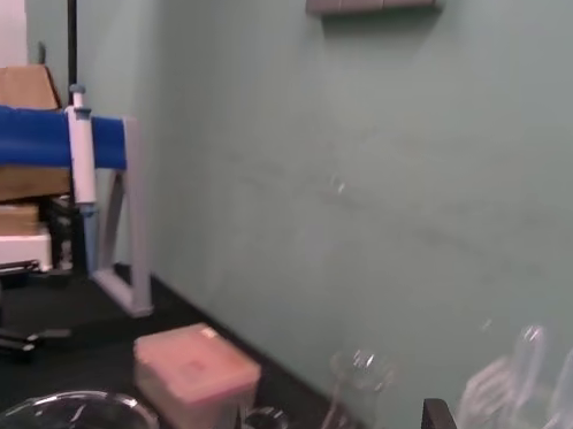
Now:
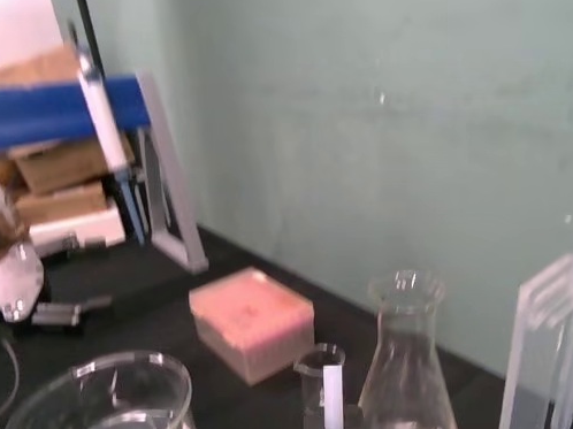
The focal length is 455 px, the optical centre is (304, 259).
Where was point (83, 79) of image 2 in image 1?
[72, 113]
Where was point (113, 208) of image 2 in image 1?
[42, 234]
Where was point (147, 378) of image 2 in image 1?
[112, 419]
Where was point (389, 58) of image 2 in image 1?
[353, 156]
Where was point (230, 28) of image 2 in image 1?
[210, 93]
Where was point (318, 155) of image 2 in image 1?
[270, 226]
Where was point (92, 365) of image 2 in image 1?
[56, 396]
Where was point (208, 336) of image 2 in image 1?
[148, 383]
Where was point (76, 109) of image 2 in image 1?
[55, 139]
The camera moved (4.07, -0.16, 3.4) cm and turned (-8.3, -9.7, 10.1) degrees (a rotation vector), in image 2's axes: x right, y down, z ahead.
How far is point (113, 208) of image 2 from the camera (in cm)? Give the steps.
In image 1: (42, 234)
Lens distortion: small
Corrected for the turn = (42, 234) rotated by (8.3, 9.7, -10.1) degrees = (128, 209)
Parallax in x = 128 - 113 = 15 px
Pixels from centre = 128 - 304 = -176 px
Depth = (focal length · move right - pixels from centre · move ahead) / parallax = (455 · 4.07 - (-176) · 3.4) / 15 = (1851.85 - (-598.4)) / 15 = 2450.25 / 15 = 163.3 cm
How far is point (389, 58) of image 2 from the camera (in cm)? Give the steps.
In image 1: (353, 156)
Lens distortion: small
Corrected for the turn = (353, 156) rotated by (8.3, 9.7, -10.1) degrees = (410, 65)
Parallax in x = 410 - 389 = 21 px
Pixels from centre = 410 - 304 = 106 px
Depth = (focal length · move right - pixels from centre · move ahead) / parallax = (455 · 4.07 - 106 · 3.4) / 21 = (1851.85 - 360.4) / 21 = 1491.45 / 21 = 71.0 cm
